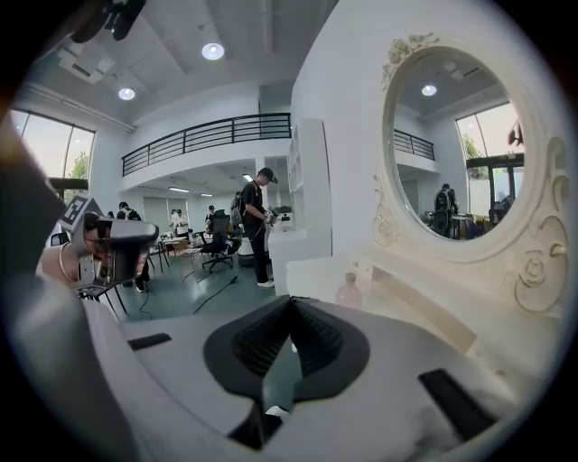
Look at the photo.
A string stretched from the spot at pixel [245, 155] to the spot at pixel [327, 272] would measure 3.27 m.
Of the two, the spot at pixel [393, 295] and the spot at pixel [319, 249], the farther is the spot at pixel [319, 249].
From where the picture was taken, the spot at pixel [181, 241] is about 3.06 m away.
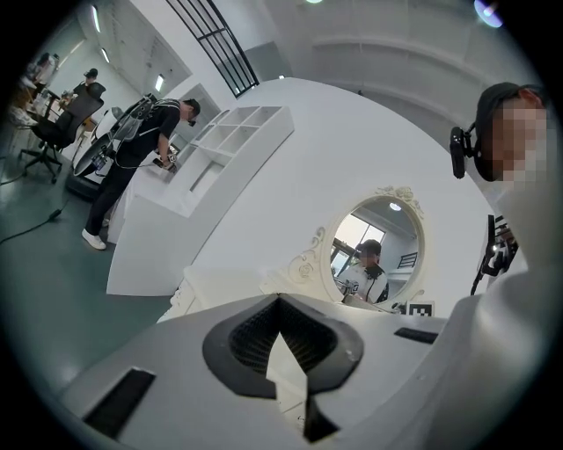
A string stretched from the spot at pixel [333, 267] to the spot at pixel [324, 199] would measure 0.38 m.
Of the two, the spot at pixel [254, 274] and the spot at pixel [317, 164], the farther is the spot at pixel [317, 164].
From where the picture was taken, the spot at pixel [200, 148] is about 1.08 m away.
